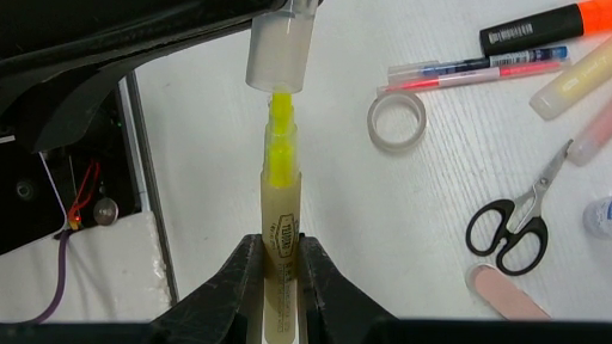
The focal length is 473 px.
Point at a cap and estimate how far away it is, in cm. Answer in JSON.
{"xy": [287, 38], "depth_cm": 9.0}
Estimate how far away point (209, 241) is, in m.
0.46
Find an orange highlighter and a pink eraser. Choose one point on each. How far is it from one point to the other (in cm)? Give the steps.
Orange highlighter: at (559, 21), depth ≈ 36.8 cm
Pink eraser: at (510, 293), depth ≈ 33.9 cm
Gap across the image ≈ 21.3 cm
Depth gap = 36.8 − 33.9 = 2.9 cm
Distance = √(gap across the image² + depth gap²) = √(21.3² + 2.9²) = 21.5 cm
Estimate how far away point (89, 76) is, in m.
0.13
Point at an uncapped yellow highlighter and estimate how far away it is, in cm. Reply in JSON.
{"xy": [282, 199], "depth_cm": 12.3}
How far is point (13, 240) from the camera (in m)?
0.18
